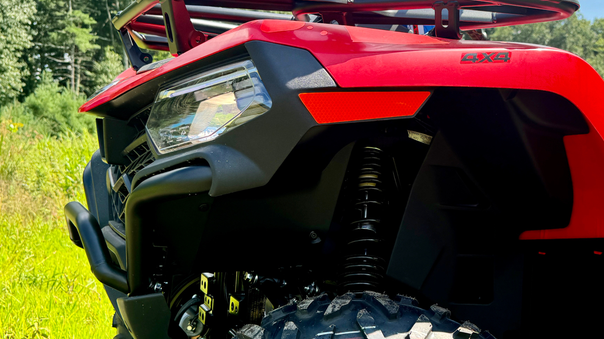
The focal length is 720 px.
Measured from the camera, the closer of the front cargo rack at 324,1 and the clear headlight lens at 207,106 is the clear headlight lens.
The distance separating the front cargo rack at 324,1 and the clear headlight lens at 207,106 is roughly 0.323 m.
